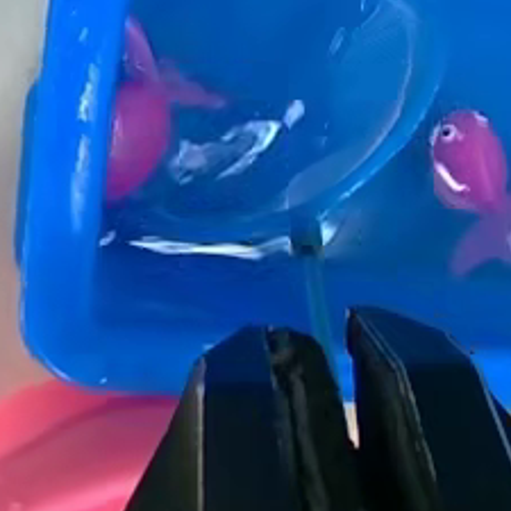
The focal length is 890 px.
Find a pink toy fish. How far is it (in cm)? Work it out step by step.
Pixel: (466, 153)
Edge pixels: (476, 111), (507, 262)
Apparent span = √((507 - 476)² + (262 - 111)²) = 154 px
True span ≈ 3.5 cm
Depth = focal length × true span / apparent span = 890 × 3.5 / 154 = 20.2 cm
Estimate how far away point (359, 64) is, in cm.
18.9
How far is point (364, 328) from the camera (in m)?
0.083
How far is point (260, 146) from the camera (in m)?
0.186
